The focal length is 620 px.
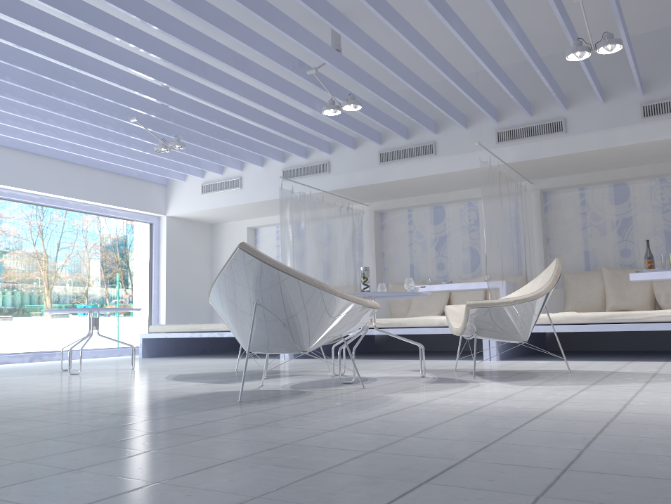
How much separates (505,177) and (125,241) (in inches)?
270

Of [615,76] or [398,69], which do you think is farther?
[615,76]

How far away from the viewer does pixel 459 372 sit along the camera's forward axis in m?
4.29

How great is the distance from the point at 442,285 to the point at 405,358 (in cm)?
89

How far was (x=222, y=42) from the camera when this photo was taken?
5.99m

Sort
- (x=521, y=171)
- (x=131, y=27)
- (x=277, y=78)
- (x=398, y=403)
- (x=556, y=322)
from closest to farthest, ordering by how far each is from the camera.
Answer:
(x=398, y=403) → (x=131, y=27) → (x=556, y=322) → (x=277, y=78) → (x=521, y=171)

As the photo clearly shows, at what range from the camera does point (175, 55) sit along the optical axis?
5008 millimetres

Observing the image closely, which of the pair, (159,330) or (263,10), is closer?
(263,10)

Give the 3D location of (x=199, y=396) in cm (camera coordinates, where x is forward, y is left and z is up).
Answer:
(317, 69, -74)

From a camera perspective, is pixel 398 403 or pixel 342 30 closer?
pixel 398 403

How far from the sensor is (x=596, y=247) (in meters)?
7.19

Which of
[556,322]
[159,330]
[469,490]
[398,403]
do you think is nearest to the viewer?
[469,490]

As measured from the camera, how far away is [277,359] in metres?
6.63

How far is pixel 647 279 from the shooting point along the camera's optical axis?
562 centimetres

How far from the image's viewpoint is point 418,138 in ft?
23.5

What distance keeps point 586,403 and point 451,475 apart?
1.38 m

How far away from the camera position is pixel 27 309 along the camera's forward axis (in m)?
9.03

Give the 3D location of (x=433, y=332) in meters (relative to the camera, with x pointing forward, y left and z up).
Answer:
(5.76, -0.91, -0.74)

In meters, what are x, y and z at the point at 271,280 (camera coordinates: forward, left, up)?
(3.02, 0.31, -0.14)

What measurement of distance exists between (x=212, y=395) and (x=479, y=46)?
3.53 meters

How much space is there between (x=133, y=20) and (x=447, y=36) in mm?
2916

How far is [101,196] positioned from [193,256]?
1.84 metres

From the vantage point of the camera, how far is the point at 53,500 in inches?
50.4
